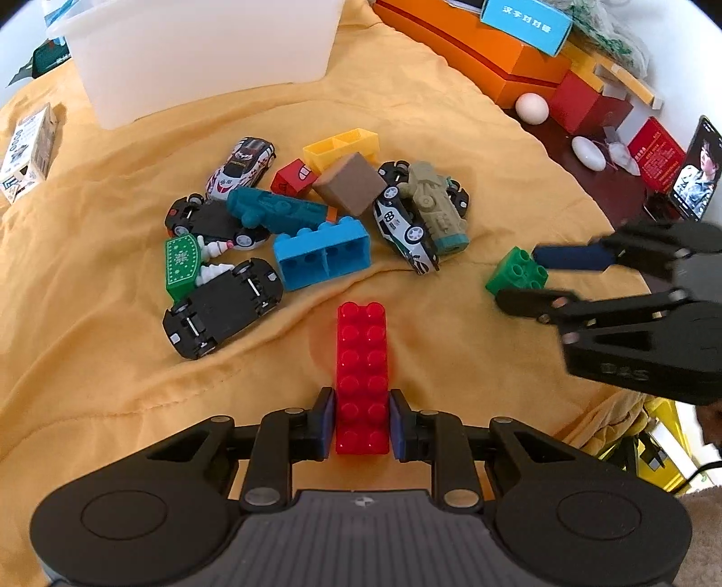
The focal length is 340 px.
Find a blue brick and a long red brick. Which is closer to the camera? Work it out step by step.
Blue brick: pixel (323, 253), depth: about 17.2 cm
Long red brick: pixel (361, 348), depth: about 15.2 cm
Comparison: 15.2 < 17.2
Closer to the camera: long red brick
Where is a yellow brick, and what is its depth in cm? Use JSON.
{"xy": [341, 147], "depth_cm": 20.1}
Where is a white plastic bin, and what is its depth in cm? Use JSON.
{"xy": [203, 59], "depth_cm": 20.4}
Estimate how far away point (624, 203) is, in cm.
32.4
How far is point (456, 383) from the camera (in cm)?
17.2
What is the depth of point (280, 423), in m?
0.09
